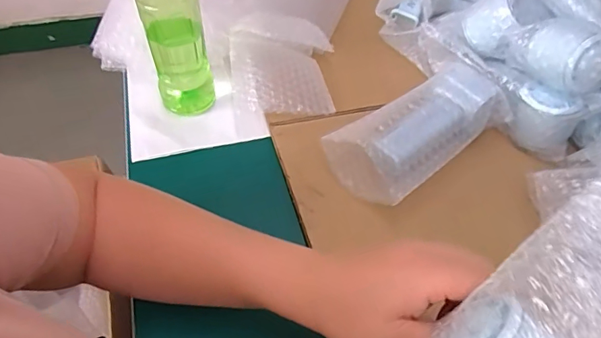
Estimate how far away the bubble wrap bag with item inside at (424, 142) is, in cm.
48.8
